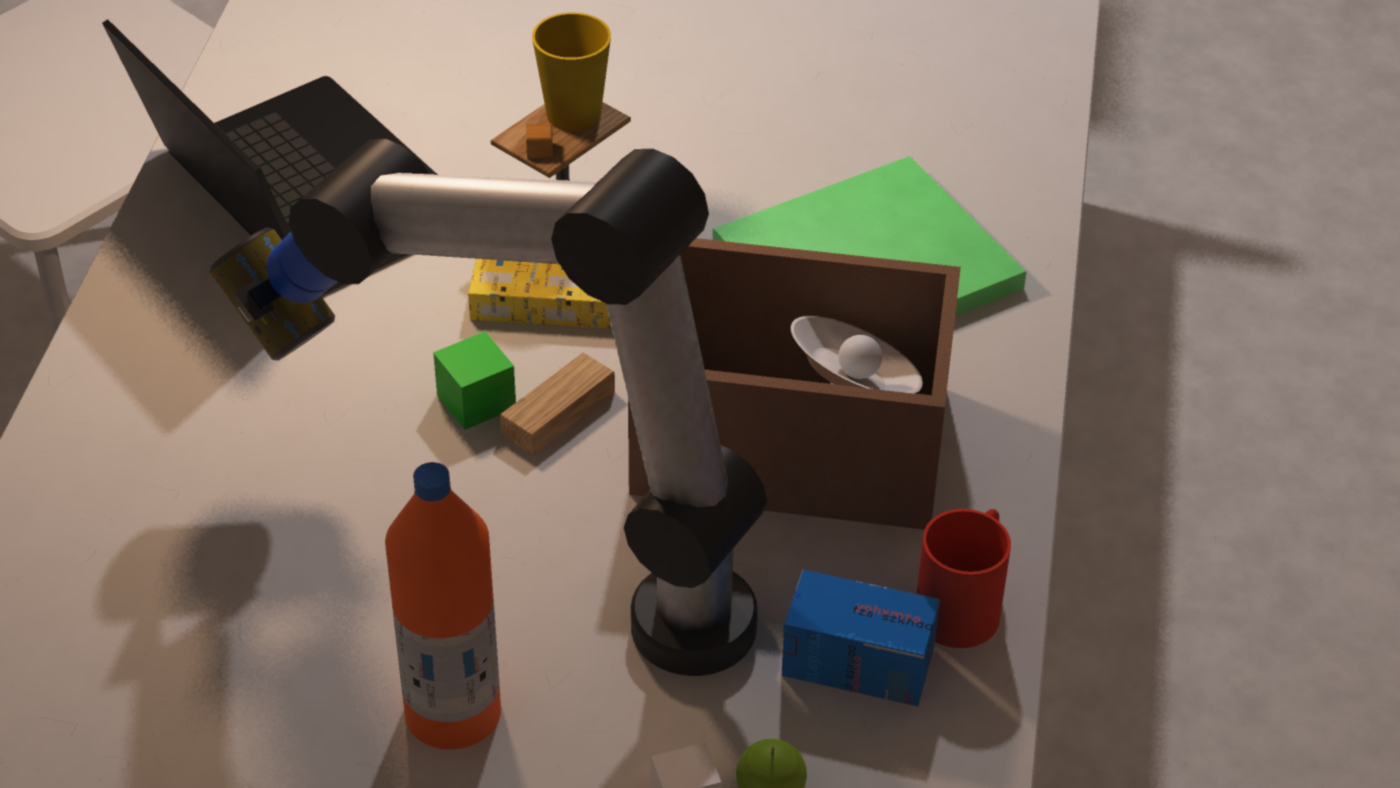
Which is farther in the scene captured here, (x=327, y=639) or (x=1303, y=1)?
(x=1303, y=1)

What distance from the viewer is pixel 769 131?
2.854m

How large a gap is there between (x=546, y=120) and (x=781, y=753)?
82.7 cm

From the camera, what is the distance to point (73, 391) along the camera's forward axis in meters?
2.532

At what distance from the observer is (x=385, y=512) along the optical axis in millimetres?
2417

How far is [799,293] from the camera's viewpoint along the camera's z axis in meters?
2.470

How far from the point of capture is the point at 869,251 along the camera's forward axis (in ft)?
8.745

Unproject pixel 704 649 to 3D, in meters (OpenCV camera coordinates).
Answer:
(0.004, 0.234, 2.252)

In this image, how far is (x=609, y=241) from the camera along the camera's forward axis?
1962mm

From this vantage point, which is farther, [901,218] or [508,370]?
[901,218]

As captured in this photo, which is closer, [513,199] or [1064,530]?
[513,199]

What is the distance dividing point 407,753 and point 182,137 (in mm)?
825

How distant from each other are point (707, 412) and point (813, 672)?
0.297 metres

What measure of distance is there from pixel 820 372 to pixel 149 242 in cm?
80.3

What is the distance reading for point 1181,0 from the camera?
4151 millimetres

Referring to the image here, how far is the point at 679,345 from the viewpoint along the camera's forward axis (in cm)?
205.4

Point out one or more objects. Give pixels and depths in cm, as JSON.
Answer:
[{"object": "cube", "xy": [539, 140], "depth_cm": 258.6}, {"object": "plate", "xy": [827, 347], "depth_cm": 244.1}]

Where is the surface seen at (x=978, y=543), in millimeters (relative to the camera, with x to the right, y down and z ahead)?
(262, 140, 2310)
